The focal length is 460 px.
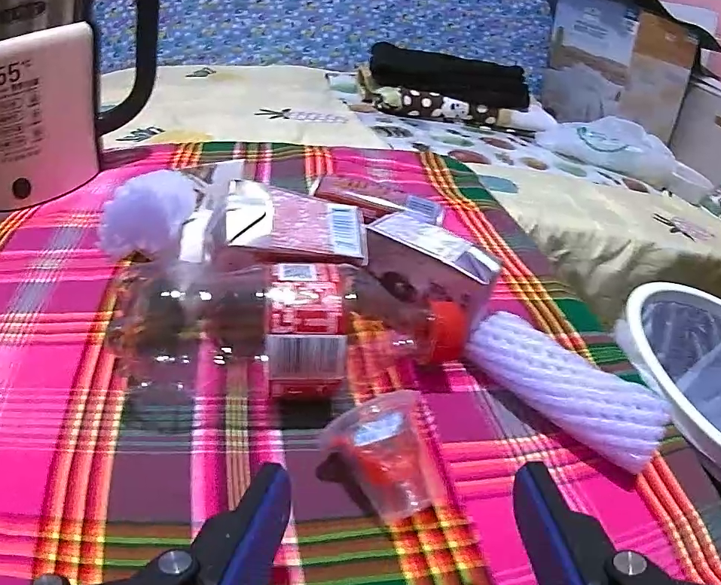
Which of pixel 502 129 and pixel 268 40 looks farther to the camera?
pixel 268 40

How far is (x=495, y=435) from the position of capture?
0.669 ft

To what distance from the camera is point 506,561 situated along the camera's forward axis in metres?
0.148

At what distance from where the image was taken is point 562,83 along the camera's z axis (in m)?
1.326

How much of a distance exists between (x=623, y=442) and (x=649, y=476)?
36mm

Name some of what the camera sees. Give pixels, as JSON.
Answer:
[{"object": "small clear plastic cup", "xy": [385, 450]}]

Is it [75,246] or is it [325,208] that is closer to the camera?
[325,208]

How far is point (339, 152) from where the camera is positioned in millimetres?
482

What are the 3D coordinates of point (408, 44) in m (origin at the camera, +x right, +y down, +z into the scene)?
(0.137, -0.802, 1.336)

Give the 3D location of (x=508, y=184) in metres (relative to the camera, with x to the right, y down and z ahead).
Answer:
(0.249, -0.190, 0.757)

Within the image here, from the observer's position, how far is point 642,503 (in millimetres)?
175

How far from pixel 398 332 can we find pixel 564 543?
143 mm

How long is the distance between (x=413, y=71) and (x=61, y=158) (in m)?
0.946

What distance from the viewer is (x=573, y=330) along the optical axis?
286 mm

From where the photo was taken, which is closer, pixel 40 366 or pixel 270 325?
pixel 270 325

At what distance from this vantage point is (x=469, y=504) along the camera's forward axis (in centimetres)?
17.1

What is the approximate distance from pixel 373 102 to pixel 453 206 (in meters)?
0.818

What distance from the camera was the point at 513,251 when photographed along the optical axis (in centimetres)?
36.9
